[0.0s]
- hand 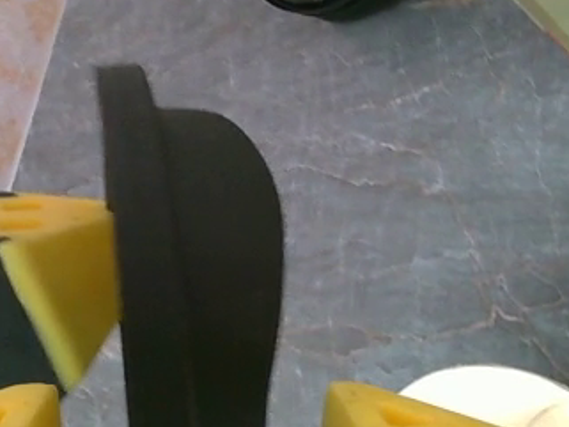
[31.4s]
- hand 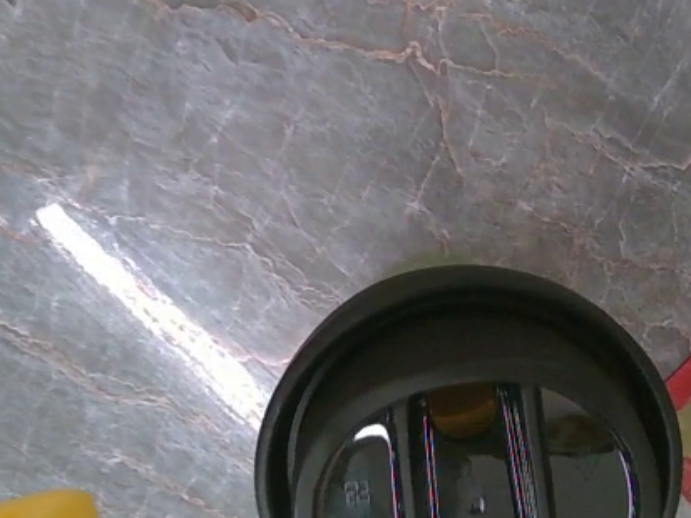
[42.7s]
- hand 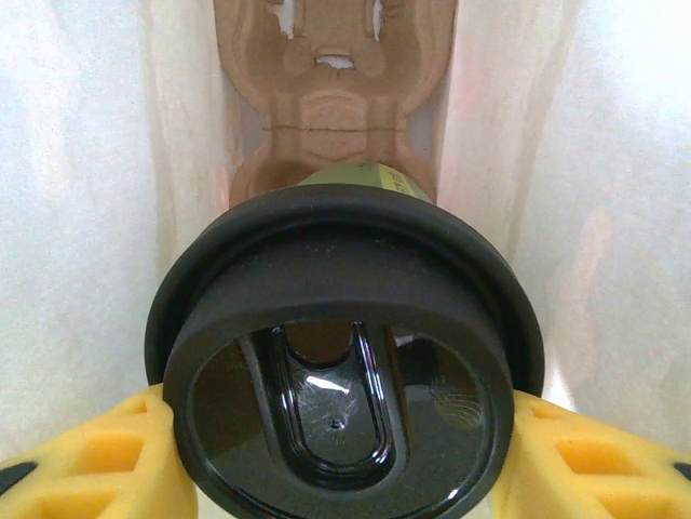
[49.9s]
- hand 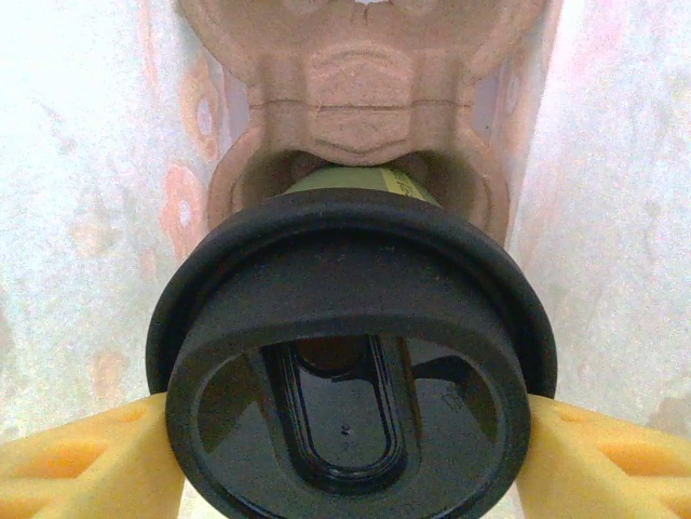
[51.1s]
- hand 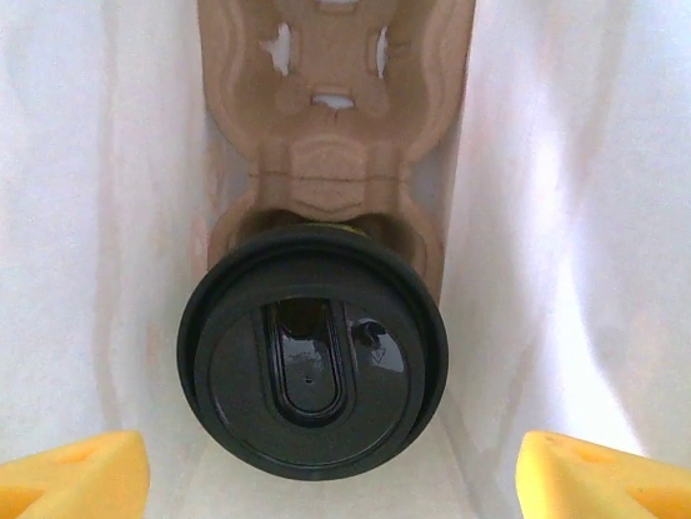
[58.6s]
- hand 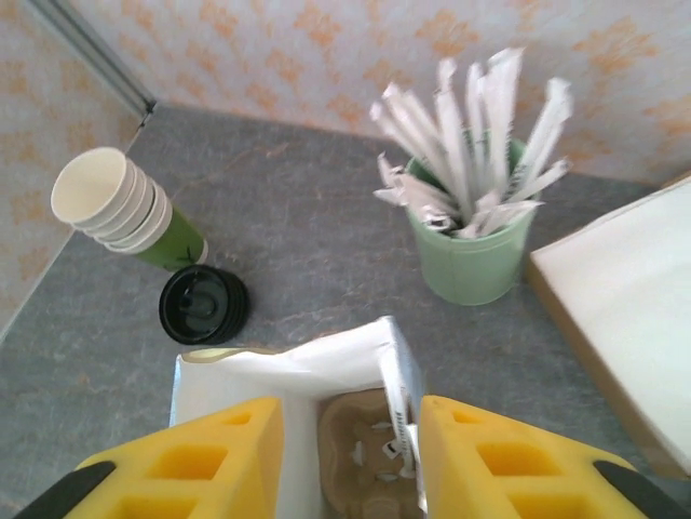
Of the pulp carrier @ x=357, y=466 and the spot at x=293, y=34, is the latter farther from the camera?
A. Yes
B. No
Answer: A
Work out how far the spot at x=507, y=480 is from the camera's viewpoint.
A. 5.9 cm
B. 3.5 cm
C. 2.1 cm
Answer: A
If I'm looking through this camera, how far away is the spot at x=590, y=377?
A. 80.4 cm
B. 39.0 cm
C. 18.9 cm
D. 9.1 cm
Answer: B
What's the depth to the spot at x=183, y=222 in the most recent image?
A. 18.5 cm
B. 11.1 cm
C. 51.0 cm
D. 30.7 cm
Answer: C
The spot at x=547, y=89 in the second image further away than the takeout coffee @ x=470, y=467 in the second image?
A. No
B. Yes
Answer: B
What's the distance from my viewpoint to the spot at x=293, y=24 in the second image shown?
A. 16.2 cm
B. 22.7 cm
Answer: B
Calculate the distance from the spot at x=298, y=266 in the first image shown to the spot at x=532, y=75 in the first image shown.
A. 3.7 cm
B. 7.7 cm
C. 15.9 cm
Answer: C
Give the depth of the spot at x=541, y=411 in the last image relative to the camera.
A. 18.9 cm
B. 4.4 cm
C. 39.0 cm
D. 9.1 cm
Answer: C
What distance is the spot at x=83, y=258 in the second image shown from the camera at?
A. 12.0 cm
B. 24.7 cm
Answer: B
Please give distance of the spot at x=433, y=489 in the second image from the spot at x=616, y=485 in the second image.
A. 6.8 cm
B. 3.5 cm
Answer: B
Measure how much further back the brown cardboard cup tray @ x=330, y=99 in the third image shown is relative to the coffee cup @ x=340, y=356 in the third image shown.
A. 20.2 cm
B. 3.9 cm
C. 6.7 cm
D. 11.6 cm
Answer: D
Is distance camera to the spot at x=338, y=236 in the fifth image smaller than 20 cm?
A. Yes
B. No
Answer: A
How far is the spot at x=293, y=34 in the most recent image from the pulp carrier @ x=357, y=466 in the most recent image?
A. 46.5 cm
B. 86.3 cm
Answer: A
